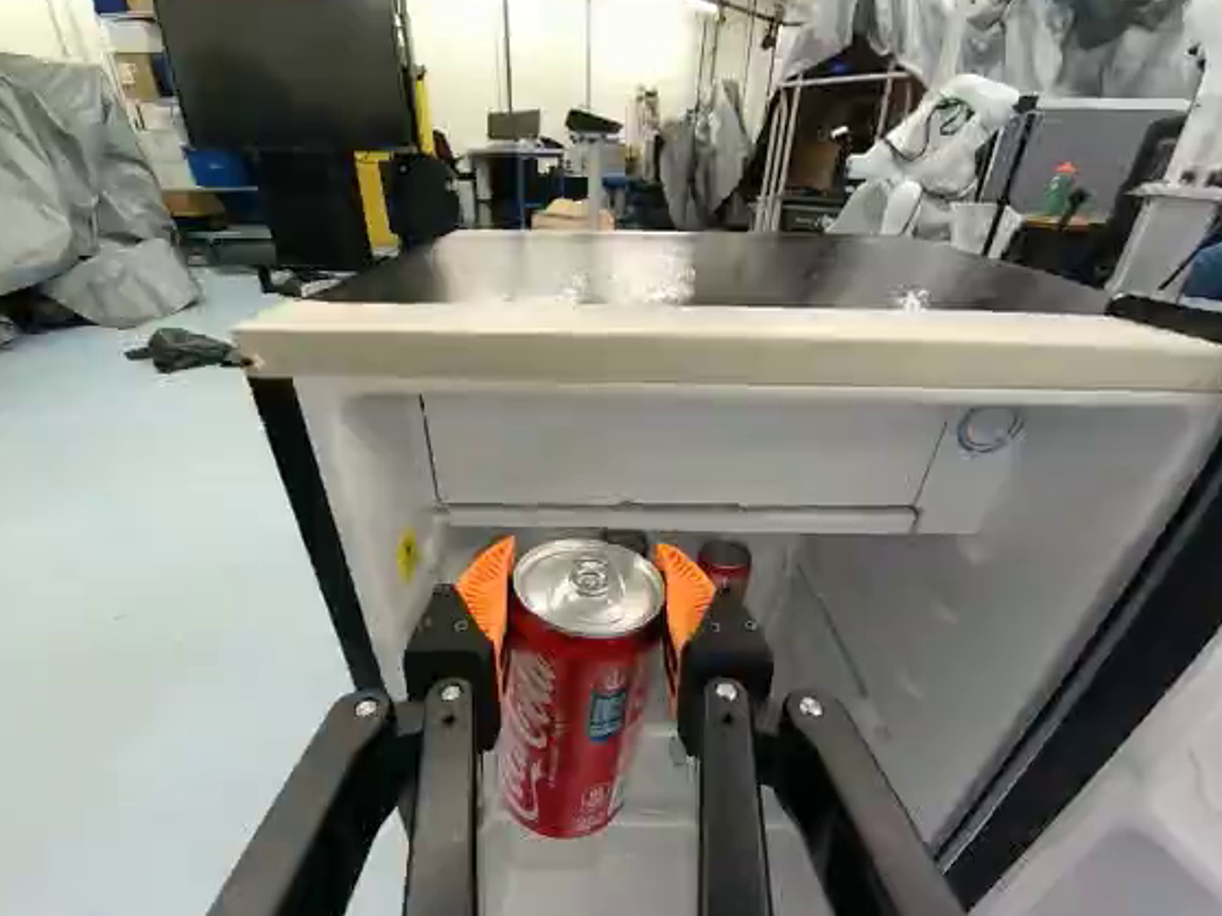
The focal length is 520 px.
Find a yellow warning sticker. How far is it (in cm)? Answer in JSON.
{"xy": [409, 556], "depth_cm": 33.9}
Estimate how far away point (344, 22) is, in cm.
292.9
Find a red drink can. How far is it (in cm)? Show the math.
Position in the image: (726, 560)
Opposite edges: (697, 556), (749, 573)
Apparent size = √((749 - 697)² + (573 - 556)²) = 55 px
True size ≈ 5.7 cm
Depth = focal length · true size / apparent size = 520 · 5.7 / 55 = 53.9 cm
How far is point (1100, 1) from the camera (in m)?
2.518
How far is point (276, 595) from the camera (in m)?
1.194
